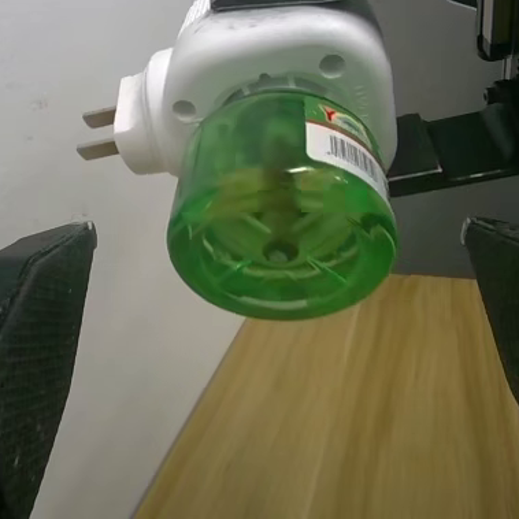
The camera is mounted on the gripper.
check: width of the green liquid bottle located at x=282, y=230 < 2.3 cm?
no
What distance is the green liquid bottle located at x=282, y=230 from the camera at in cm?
9.7 cm
